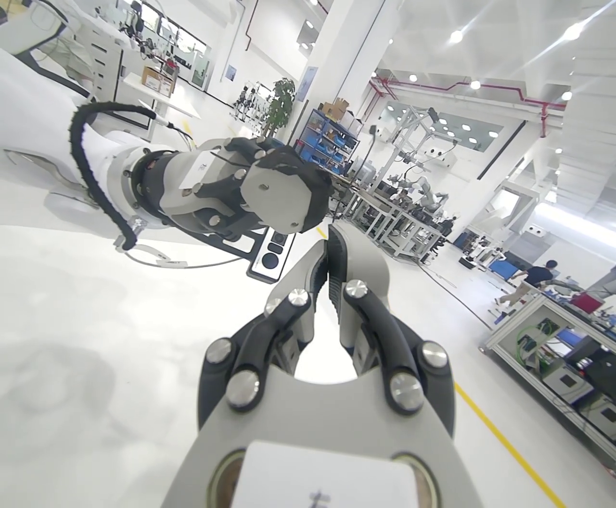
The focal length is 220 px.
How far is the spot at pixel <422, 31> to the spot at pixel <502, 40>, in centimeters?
163.9 centimeters
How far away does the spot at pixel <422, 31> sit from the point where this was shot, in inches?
188.2 inches
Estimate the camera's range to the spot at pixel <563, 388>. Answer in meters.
2.200 meters
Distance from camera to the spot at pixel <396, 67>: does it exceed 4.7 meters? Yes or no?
yes
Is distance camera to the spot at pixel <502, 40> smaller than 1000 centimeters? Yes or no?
yes
